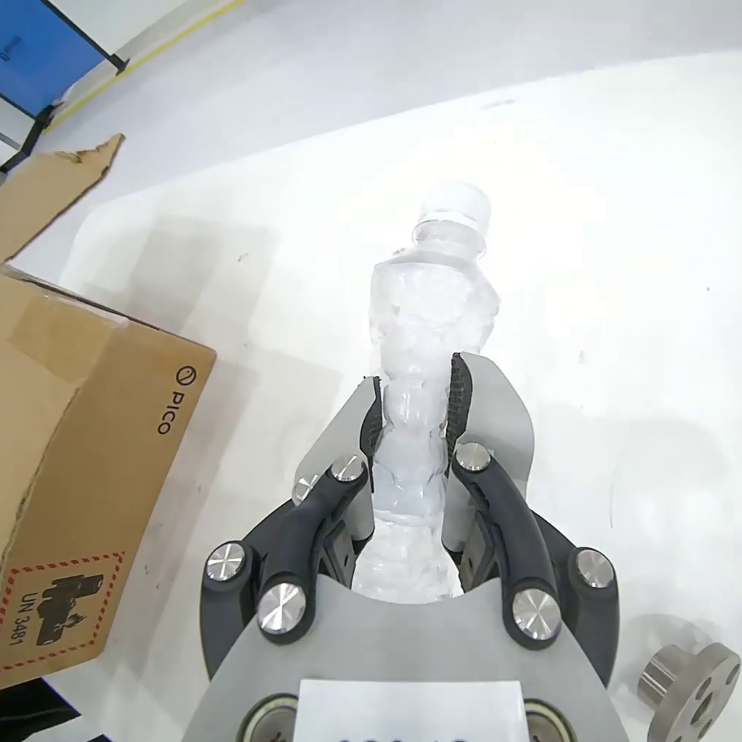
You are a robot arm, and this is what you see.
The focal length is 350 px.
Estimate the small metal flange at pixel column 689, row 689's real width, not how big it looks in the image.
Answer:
3.7 centimetres
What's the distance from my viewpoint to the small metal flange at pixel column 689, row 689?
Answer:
12.8 centimetres
